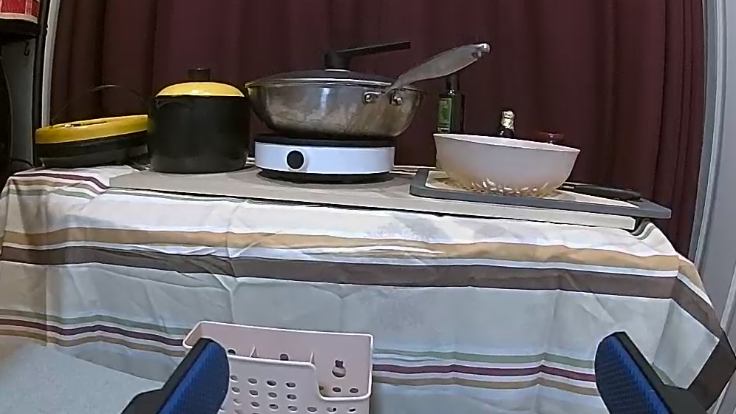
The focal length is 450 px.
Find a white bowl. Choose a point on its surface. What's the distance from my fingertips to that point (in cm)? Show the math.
Where the fingertips would meet: at (414, 340), depth ≈ 12.9 cm
White bowl: at (481, 163), depth ≈ 64.7 cm
Ahead = object depth - fingertip depth = 64.7 - 12.9 = 51.8 cm
Right of the fingertips ≈ 10.2 cm
Down from the fingertips ≈ -11.3 cm
Total distance = sqrt(ahead^2 + right^2 + down^2) = sqrt(51.8^2 + 10.2^2 + (-11.3)^2) = 54.0 cm
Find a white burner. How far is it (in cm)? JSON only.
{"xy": [309, 160], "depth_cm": 69.4}
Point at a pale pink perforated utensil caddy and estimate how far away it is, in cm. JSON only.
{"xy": [296, 403], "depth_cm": 40.3}
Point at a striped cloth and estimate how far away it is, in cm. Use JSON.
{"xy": [485, 319], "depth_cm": 59.2}
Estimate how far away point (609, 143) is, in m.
1.055
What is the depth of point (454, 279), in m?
0.583
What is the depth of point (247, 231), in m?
0.609
